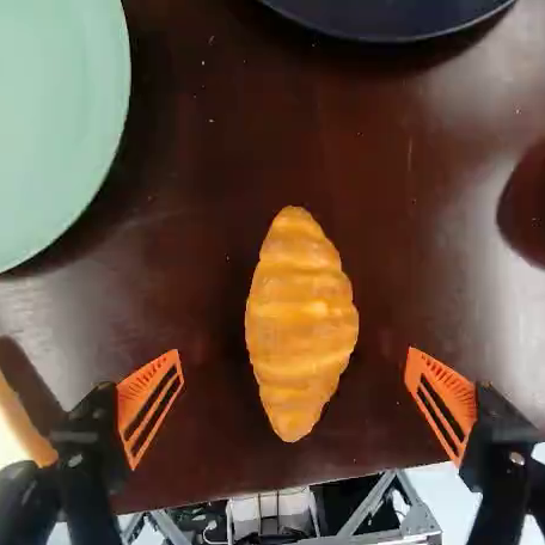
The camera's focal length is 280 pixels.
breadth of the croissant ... 0.065 m
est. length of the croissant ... 0.138 m
